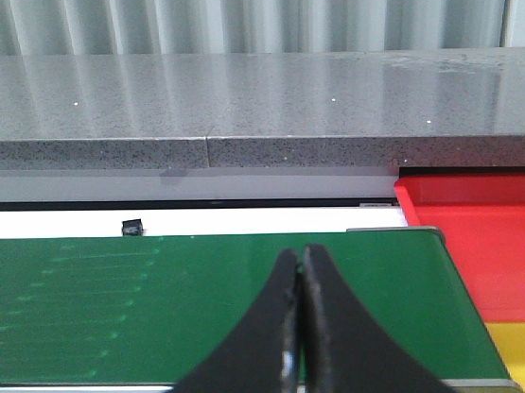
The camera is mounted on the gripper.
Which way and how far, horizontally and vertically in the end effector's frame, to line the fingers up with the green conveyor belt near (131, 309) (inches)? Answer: Left: 4.4 inches, then down: 5.0 inches
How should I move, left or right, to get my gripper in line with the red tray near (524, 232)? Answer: Right
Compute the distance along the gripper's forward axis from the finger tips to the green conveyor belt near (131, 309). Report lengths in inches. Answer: Approx. 5.8 inches
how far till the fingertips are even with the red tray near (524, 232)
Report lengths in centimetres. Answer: Approx. 33.6 centimetres
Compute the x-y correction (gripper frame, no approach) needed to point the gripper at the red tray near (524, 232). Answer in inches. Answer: Right: 9.0 inches, then down: 7.0 inches
